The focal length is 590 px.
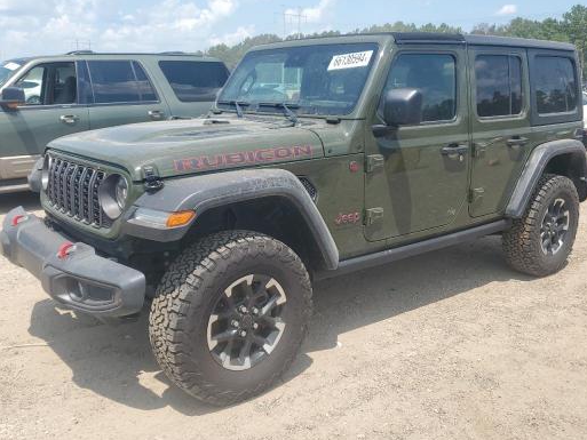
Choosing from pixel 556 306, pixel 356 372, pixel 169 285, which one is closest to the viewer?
pixel 169 285

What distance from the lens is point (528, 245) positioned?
4.91 m

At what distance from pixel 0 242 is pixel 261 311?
168cm

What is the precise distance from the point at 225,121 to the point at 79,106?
4245 mm

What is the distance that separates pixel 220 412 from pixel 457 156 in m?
2.38

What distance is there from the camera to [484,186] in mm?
4495

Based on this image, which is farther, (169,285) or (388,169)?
(388,169)

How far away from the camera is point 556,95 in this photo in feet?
16.9

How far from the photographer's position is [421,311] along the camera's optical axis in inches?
176

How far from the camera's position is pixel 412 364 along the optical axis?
12.0 feet

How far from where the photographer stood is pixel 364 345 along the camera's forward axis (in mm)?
3896

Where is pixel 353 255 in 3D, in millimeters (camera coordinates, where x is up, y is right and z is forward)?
(-226, 378, 3751)

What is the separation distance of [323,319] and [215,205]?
1.71m

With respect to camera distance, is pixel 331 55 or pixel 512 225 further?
pixel 512 225

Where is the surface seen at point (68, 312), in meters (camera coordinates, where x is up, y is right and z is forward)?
(-0.68, -1.65, 4.31)

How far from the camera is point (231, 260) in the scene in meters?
2.98

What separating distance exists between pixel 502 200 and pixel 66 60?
5640 millimetres

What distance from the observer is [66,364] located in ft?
11.8

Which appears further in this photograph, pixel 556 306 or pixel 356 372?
pixel 556 306

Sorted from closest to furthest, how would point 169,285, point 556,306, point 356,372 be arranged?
point 169,285, point 356,372, point 556,306

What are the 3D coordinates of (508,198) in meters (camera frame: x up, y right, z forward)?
(0.17, 1.73, 4.76)

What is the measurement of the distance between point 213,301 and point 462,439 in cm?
142

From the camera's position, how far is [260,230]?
3.58m
